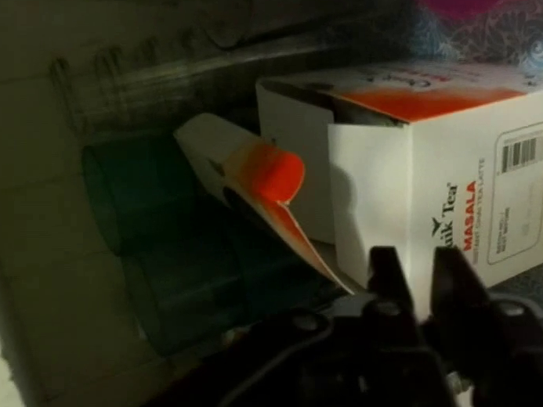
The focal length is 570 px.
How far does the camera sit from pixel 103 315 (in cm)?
55.6

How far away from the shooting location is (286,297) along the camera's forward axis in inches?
16.53

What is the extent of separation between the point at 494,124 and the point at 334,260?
103 millimetres

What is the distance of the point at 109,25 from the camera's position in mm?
395

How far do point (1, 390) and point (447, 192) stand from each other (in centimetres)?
18.3

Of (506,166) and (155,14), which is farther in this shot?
(155,14)

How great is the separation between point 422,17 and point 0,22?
275 mm

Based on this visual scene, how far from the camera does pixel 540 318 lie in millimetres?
122

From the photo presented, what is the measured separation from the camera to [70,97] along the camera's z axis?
38.5 cm

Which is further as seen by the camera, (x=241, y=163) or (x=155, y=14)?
(x=155, y=14)

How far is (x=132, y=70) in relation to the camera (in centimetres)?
40.0

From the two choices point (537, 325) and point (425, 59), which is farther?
point (425, 59)

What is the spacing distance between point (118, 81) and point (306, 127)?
16.4 centimetres

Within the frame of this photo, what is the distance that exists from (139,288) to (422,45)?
253mm

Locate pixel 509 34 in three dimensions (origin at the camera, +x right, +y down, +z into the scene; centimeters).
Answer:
(13.4, -9.5, 31.9)

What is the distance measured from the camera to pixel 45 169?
17.90 inches

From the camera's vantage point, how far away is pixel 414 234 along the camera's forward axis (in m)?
0.24

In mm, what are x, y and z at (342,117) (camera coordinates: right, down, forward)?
(33, -40, 266)

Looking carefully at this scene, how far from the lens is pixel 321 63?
1.484 feet

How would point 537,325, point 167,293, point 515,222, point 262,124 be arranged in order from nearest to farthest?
point 537,325
point 515,222
point 262,124
point 167,293

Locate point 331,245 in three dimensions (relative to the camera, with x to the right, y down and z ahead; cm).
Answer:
(3.2, 2.2, 29.9)

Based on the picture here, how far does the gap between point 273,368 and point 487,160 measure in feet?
0.60

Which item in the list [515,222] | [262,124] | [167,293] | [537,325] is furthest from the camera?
[167,293]
